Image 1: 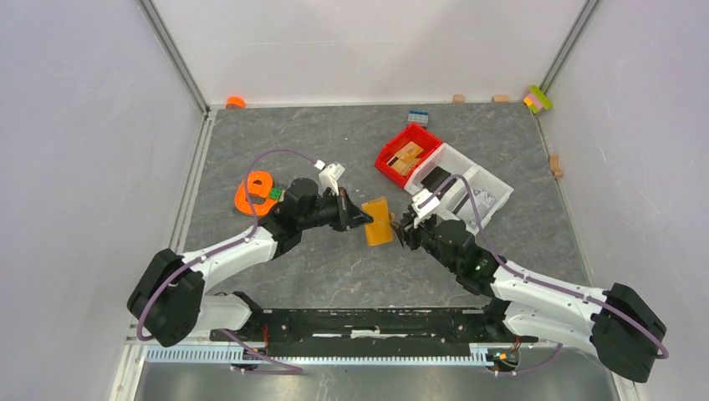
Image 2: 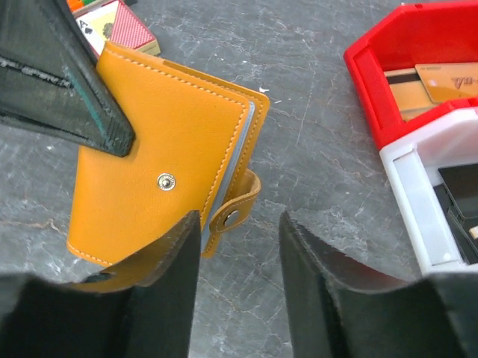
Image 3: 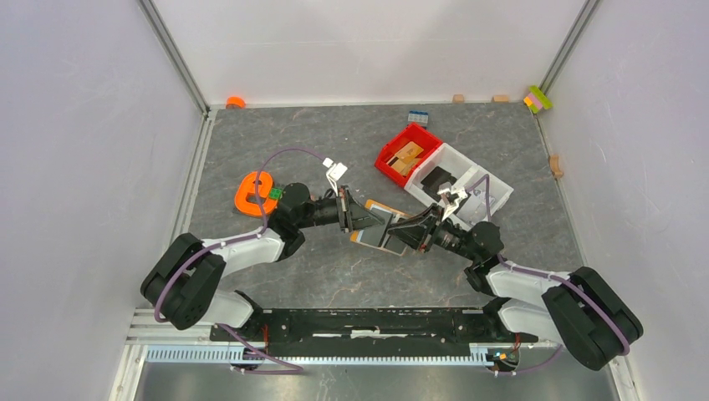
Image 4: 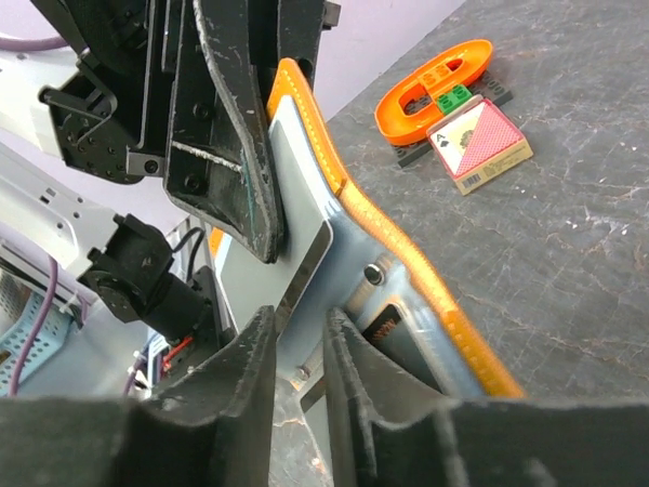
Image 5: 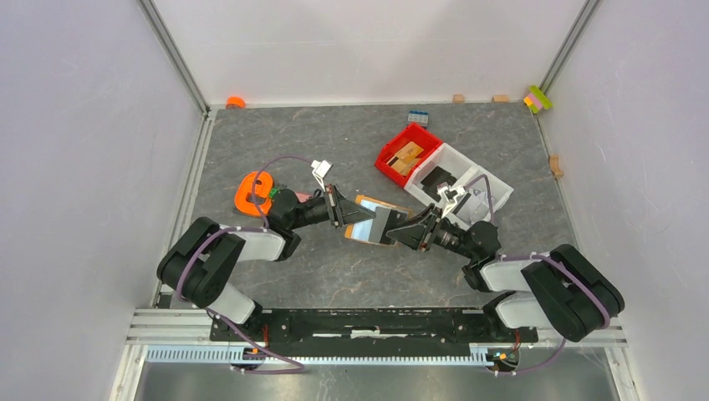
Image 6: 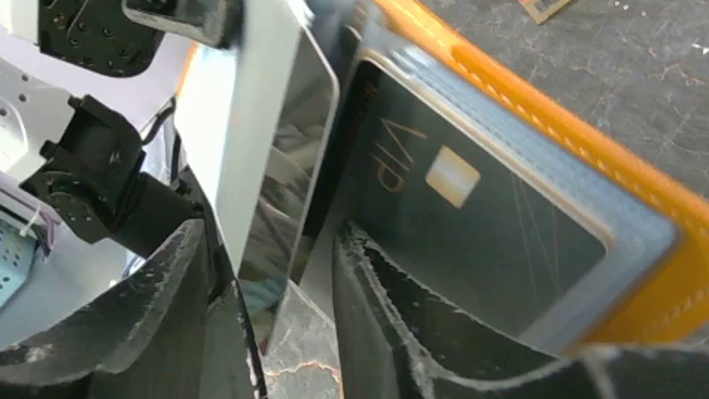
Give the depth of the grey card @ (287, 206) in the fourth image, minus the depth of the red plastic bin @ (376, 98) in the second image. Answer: -0.155m
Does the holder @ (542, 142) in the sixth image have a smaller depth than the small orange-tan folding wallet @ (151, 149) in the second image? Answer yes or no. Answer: yes
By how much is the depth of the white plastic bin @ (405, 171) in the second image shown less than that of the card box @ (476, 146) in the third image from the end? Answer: 0.146m
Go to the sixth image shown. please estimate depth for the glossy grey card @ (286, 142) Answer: 0.132m
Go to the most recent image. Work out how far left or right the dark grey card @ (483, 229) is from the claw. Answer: 0.039m right
